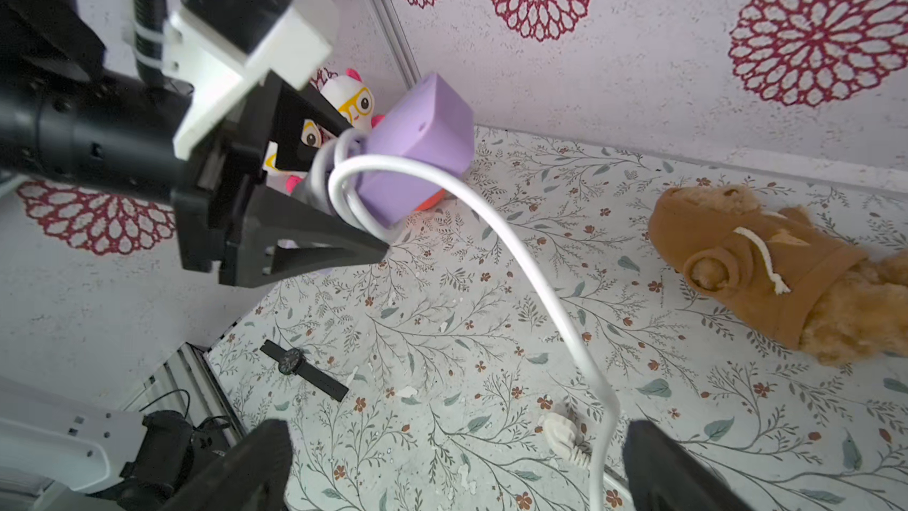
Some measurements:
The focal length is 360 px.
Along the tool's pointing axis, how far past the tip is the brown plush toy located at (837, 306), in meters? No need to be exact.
The brown plush toy located at (837, 306): 0.20 meters.
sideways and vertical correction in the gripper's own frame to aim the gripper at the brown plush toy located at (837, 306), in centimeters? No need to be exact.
Move the gripper 33 centimeters to the right and 10 centimeters down.
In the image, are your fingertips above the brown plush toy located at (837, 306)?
No.
